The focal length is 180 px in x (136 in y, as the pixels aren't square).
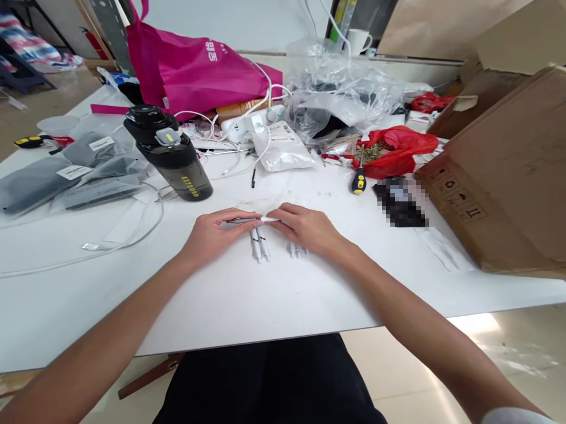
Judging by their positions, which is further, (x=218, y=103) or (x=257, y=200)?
(x=218, y=103)

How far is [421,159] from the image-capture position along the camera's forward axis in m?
0.61

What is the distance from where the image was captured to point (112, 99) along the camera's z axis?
568mm

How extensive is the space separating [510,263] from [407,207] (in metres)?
0.21

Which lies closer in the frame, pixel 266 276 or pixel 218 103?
pixel 266 276

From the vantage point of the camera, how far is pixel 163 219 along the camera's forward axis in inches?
15.12

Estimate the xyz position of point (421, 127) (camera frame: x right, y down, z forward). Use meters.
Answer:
(0.530, -0.426, 0.719)

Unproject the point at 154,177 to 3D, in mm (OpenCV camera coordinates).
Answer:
(-319, -110, 455)

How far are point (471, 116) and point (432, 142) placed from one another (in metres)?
0.18

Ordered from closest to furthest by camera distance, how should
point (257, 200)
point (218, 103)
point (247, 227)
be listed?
1. point (247, 227)
2. point (257, 200)
3. point (218, 103)

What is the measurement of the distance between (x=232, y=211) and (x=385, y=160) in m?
0.42

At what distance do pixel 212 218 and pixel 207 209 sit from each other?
0.13m

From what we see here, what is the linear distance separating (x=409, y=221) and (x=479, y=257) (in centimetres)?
15.1

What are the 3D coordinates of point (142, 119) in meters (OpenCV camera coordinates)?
(-0.187, -0.162, 0.248)

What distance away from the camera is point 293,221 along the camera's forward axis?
296 millimetres

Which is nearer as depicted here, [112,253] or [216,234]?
[216,234]

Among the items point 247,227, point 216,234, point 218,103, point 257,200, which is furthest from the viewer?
point 218,103

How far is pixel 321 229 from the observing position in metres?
0.31

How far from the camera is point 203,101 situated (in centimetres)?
51.1

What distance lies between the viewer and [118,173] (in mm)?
412

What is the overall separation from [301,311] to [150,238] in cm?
32.7

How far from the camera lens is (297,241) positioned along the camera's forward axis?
31.0cm

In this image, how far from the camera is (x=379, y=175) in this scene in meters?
0.51
